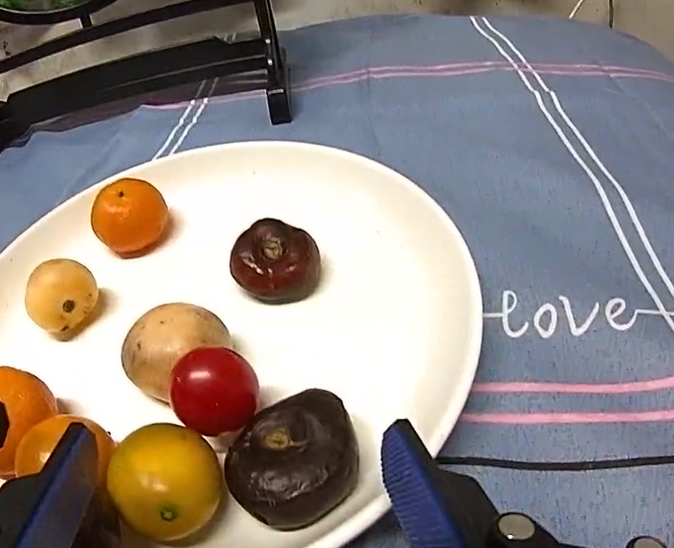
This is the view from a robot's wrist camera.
Prompt: Between the spot at (431,254) and the spot at (633,172), how much farther out is the latter? No need to be exact. Reply in plain English.
Response: Roughly 6 cm.

Prompt: Does the gap between the lens and the spot at (506,223) exceed 13 cm? (Y/N)
Response: Y

Prompt: What's the depth to the spot at (140,173)? No need to be exact. Reply in plain English.
Response: I'd estimate 28 cm.

